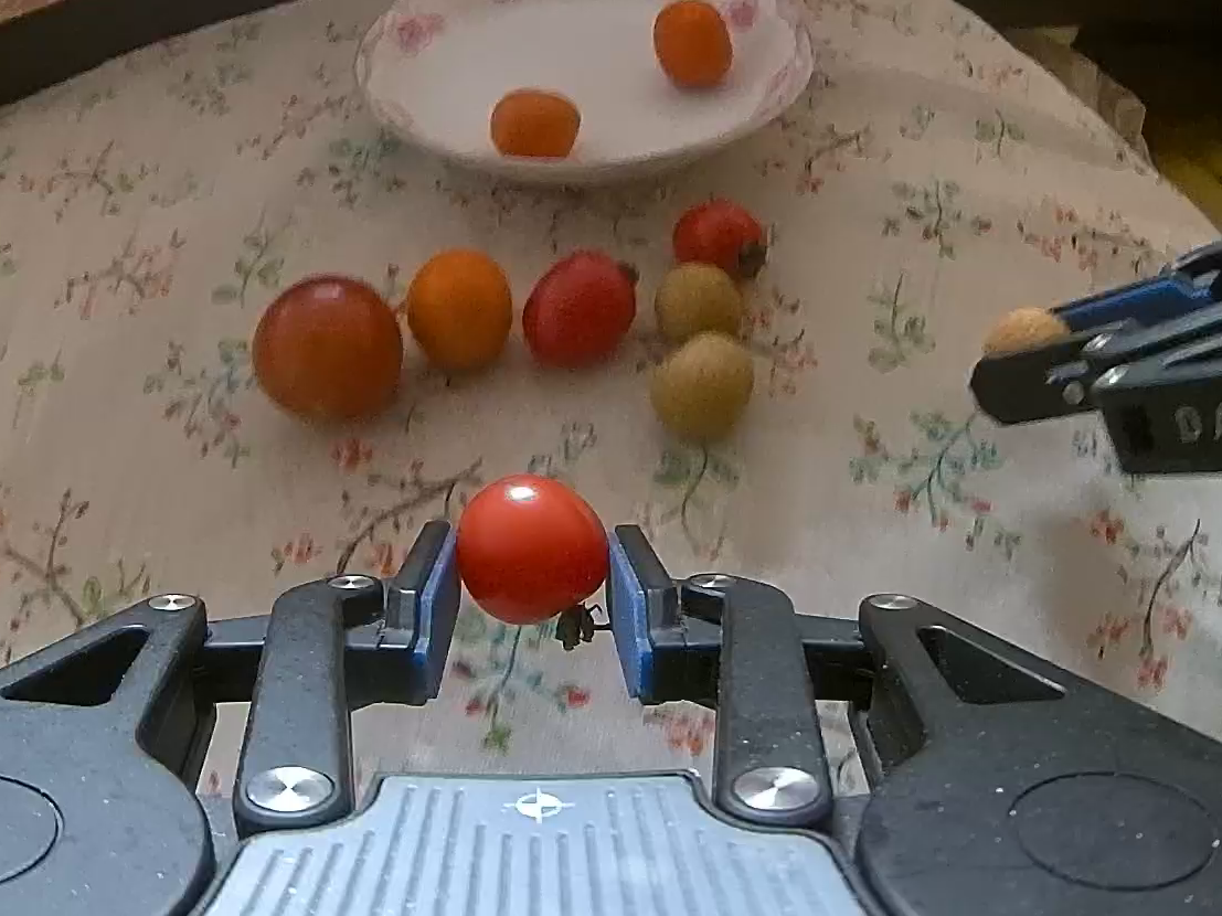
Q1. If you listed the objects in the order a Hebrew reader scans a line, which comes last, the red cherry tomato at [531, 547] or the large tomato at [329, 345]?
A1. the large tomato

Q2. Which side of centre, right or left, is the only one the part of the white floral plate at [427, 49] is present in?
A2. left

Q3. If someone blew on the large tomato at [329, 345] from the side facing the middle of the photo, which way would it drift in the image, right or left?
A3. left

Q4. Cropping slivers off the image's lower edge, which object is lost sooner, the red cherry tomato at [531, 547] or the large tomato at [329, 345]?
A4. the red cherry tomato

